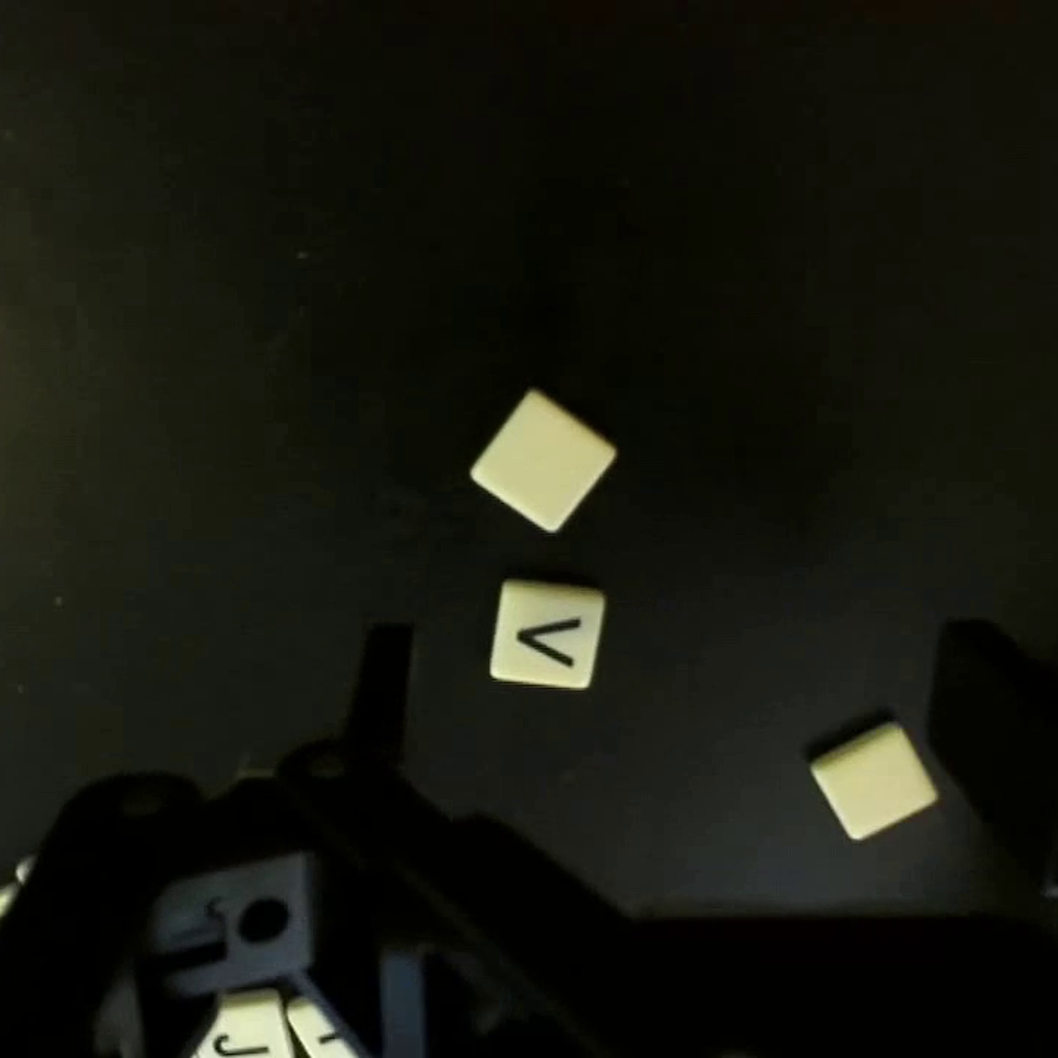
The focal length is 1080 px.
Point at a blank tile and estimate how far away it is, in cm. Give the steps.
Pixel: (544, 460)
Edge pixels: (511, 506), (575, 419)
Size in the image = sqrt((575 - 511)**2 + (506 - 419)**2) = 108 px
True size ~ 1.9 cm
Depth = focal length * true size / size in the image = 1080 * 1.9 / 108 = 19.0 cm
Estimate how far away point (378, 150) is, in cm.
17.4
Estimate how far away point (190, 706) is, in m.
0.205
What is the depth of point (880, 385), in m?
0.190
